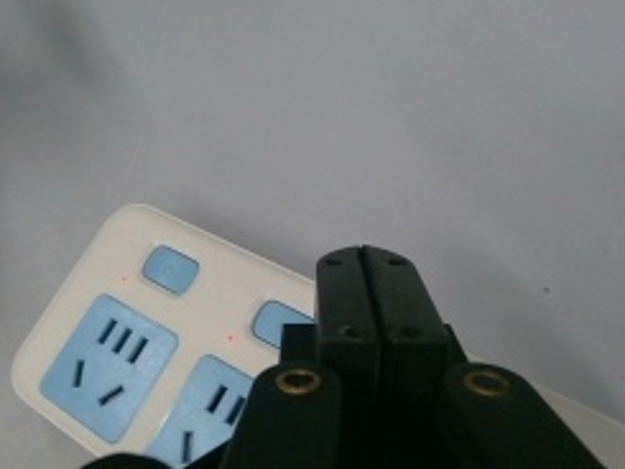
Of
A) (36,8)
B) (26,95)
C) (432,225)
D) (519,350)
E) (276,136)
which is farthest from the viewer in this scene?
(36,8)

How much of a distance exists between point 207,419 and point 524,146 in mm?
134

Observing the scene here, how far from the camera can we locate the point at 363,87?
0.216m

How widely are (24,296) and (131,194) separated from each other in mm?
57

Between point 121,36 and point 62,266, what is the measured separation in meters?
0.117

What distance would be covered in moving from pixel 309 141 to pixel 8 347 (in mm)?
137

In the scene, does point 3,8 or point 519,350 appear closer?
point 519,350

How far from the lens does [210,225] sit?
0.206 m

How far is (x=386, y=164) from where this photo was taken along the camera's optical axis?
7.82 inches

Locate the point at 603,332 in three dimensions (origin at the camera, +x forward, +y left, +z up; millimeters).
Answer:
(158, -83, -28)

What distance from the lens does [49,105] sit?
0.255m

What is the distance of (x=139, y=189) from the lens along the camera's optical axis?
0.221 m

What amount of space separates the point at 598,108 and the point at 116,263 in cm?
16.7

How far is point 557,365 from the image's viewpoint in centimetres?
15.7

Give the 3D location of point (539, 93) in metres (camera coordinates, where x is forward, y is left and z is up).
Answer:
(0.196, -0.079, 0.050)

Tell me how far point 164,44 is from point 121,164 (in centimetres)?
6.4

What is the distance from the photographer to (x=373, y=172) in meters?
0.199

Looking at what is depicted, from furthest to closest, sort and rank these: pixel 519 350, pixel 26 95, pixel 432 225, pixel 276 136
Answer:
pixel 26 95 > pixel 276 136 > pixel 432 225 > pixel 519 350

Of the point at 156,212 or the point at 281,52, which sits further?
the point at 281,52

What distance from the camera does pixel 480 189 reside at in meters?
0.186

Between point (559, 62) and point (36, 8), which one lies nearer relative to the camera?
point (559, 62)

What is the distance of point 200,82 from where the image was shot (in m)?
0.238

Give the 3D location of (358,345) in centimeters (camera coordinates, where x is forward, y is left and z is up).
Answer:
(7.3, -0.6, -1.5)
